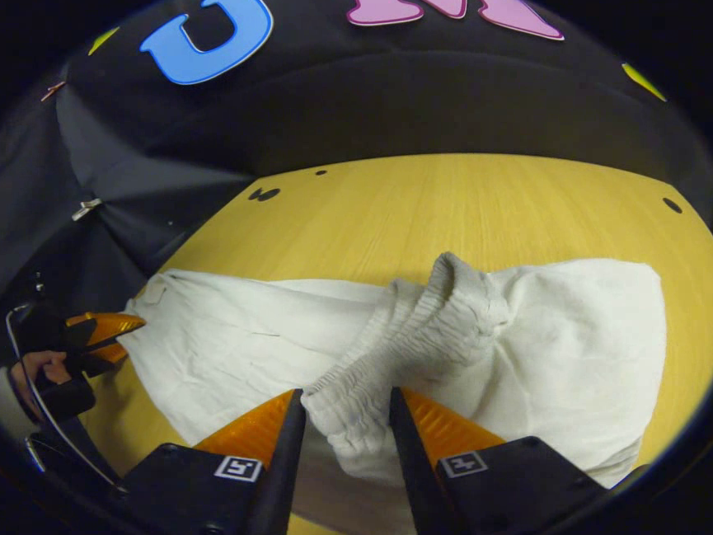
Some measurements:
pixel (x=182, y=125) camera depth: 39.0 cm
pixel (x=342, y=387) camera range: 13.7 cm
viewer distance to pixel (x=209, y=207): 60.1 cm
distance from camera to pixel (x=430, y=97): 30.8 cm
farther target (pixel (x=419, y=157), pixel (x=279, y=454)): pixel (x=419, y=157)
